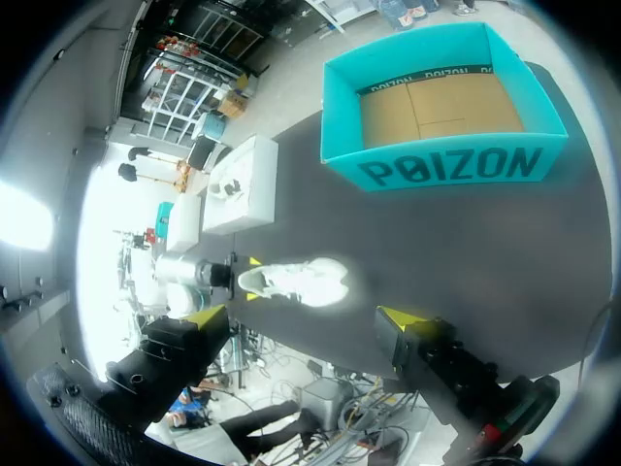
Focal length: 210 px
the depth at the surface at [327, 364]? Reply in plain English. The surface at [327, 364] is at a depth of 44.7 in.
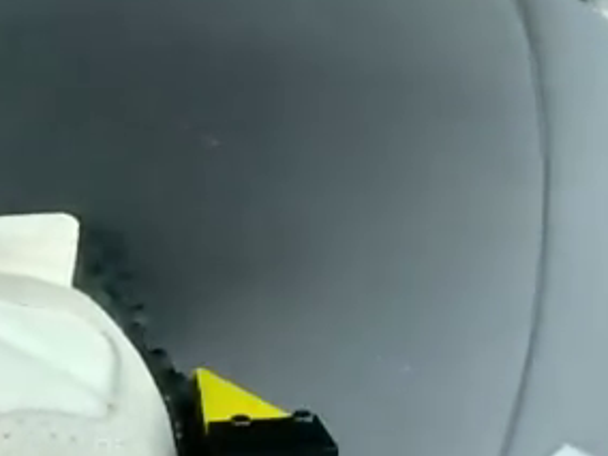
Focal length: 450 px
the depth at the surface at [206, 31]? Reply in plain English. The surface at [206, 31] is at a depth of 5.6 in.
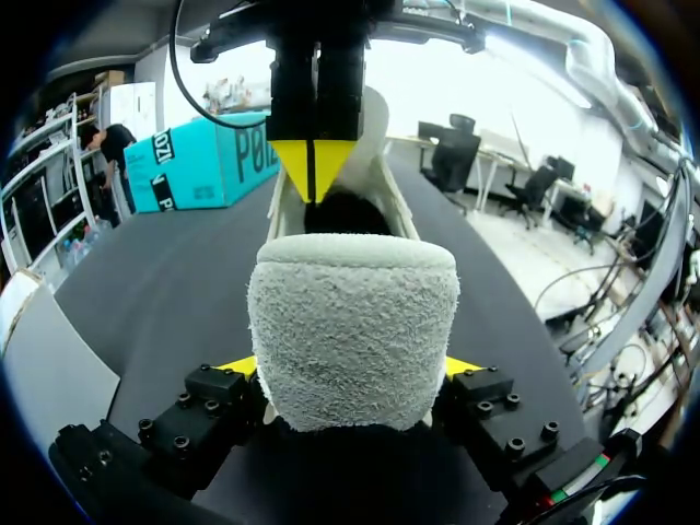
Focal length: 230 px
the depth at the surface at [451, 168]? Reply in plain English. The surface at [451, 168] is at a depth of 76.1 in.
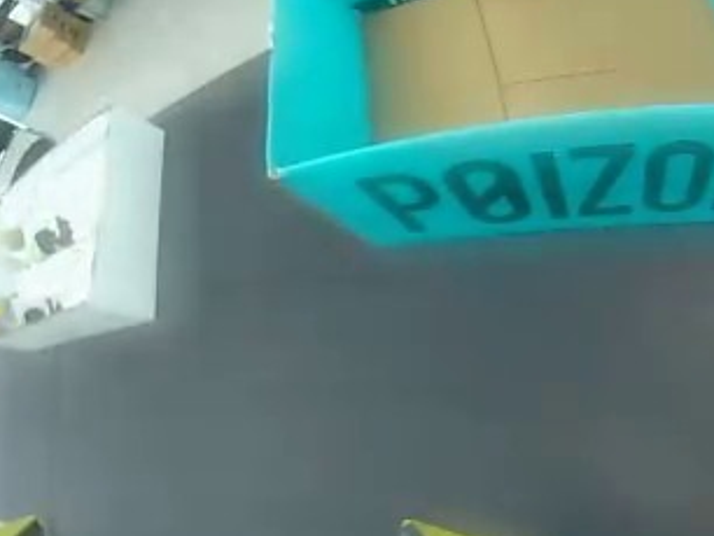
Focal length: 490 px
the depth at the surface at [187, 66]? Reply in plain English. The surface at [187, 66] is at a depth of 79.4 in.
